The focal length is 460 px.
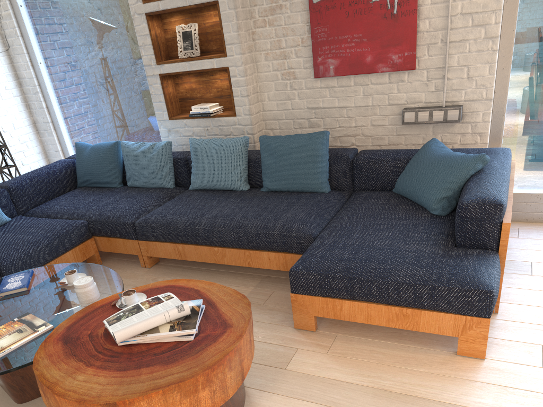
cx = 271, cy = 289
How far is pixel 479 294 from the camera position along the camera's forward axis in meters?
2.06

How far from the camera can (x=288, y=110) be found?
375cm

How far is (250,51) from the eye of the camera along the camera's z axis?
11.8 ft

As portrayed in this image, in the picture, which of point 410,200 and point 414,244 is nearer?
point 414,244

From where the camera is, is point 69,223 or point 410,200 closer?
point 410,200

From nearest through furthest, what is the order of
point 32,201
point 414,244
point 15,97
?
point 414,244 < point 32,201 < point 15,97

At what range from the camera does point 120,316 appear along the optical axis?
2011 millimetres

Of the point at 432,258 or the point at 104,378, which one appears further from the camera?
the point at 432,258

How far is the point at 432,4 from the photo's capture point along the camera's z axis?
2.99 m

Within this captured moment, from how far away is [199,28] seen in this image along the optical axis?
3721 millimetres

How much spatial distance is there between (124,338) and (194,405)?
392 millimetres

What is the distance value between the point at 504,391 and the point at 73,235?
118 inches

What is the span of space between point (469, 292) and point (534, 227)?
5.56 feet

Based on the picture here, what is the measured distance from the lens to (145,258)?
3.54 metres

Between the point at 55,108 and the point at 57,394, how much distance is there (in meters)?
4.19

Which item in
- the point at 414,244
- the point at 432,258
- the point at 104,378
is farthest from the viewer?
the point at 414,244

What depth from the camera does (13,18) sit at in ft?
14.6

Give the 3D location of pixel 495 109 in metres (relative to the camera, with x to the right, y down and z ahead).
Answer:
(1.53, -1.23, 3.17)

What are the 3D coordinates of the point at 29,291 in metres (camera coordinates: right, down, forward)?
(-1.33, 0.01, 2.55)

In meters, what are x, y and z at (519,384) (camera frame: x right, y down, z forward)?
(1.11, 0.42, 2.06)

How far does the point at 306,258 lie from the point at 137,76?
9.62 feet

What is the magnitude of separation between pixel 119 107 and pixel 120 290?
2.88 m

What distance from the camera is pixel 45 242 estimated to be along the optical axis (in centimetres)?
329
